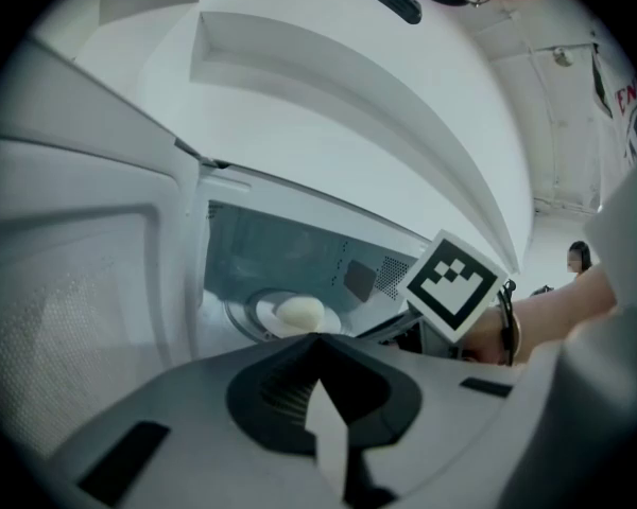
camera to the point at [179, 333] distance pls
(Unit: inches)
The depth is 4.6 in.
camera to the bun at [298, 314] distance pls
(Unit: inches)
The depth is 9.9 in.
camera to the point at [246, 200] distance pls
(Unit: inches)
The depth is 5.0 in.
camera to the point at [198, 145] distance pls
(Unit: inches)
The depth is 13.0 in.
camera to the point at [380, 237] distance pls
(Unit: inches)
The depth is 7.2 in.
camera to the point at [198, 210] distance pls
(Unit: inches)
The depth is 4.5 in.
